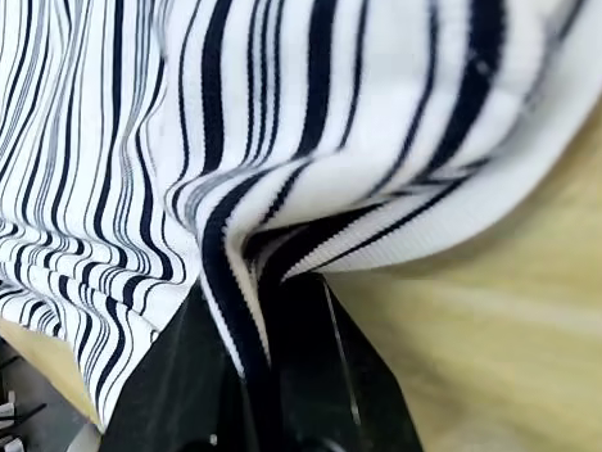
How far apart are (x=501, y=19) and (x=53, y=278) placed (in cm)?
19.0

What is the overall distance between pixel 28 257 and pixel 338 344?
0.188 metres

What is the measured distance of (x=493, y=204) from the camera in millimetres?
75

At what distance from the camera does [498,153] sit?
73 millimetres

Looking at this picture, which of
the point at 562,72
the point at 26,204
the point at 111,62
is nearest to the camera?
the point at 562,72

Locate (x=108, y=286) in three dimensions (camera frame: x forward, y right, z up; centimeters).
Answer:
(14.2, -7.3, -2.3)

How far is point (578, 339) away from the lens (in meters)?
0.071

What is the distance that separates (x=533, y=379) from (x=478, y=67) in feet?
0.187

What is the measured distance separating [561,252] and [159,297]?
10.5cm

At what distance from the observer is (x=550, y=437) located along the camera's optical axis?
0.075 m

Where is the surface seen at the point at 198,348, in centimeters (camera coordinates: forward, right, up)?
(6.0, -1.6, -1.9)

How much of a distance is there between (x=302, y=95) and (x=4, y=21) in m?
0.214

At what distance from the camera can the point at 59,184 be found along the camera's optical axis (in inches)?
6.19

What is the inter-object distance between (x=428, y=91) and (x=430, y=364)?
0.054 m

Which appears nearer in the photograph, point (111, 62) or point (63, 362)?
point (111, 62)

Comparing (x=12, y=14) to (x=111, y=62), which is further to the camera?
(x=12, y=14)

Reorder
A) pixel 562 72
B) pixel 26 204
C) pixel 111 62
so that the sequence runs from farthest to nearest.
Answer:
1. pixel 26 204
2. pixel 111 62
3. pixel 562 72

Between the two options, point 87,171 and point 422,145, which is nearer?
point 422,145

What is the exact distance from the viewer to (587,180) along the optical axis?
0.068 metres

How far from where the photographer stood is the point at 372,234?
3.00 inches

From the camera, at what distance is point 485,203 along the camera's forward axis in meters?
0.075

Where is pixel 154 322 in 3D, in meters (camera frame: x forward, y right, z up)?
(0.123, -0.048, -0.032)

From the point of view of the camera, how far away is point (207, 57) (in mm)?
88
